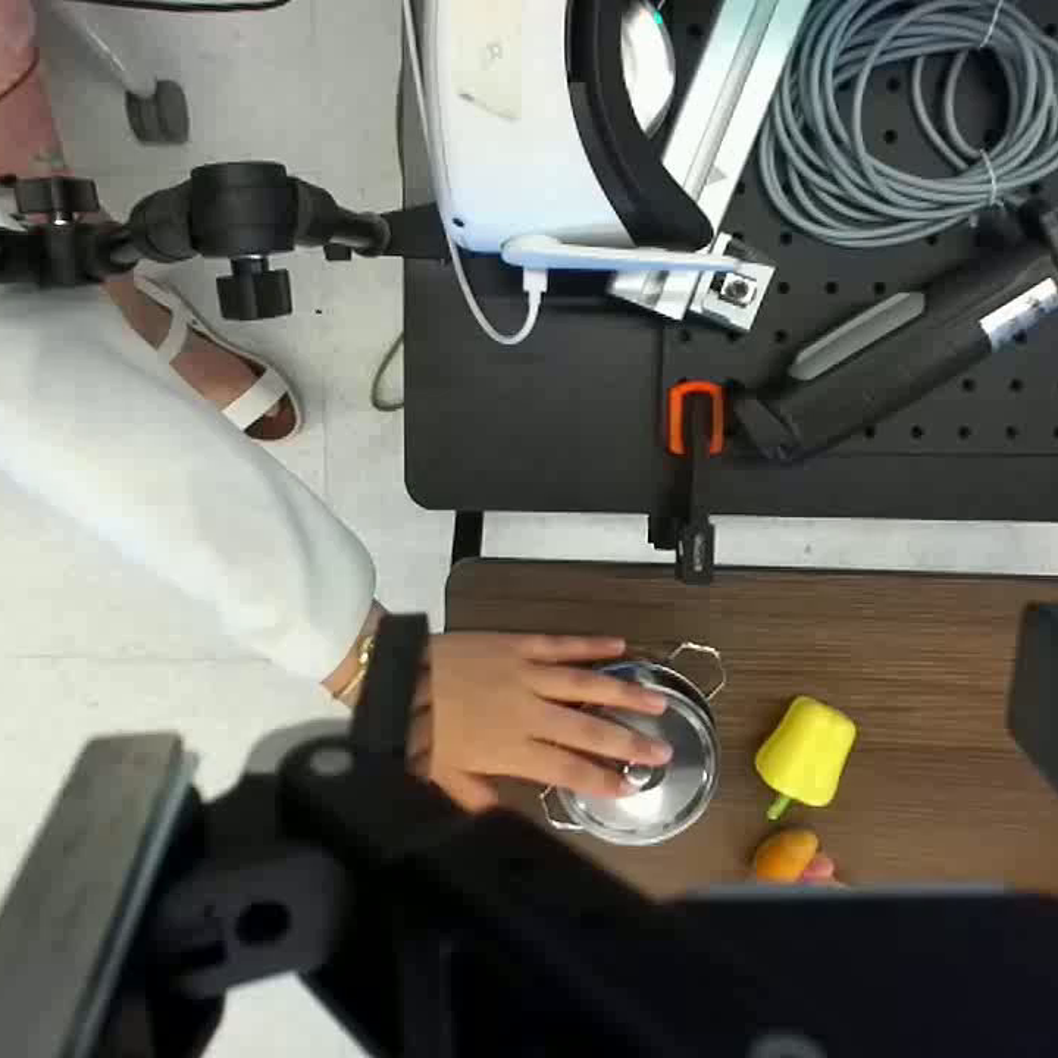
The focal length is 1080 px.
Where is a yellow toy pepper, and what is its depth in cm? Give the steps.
Location: (803, 754)
Edge pixels: (765, 742), (837, 784)
Apparent size = √((837 − 765)² + (784 − 742)²) = 83 px
Real size ≈ 4.8 cm
Depth = focal length × real size ÷ apparent size = 1080 × 4.8 ÷ 83 = 62.5 cm
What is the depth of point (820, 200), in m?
0.549
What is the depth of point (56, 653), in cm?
145.4
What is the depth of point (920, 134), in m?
0.546
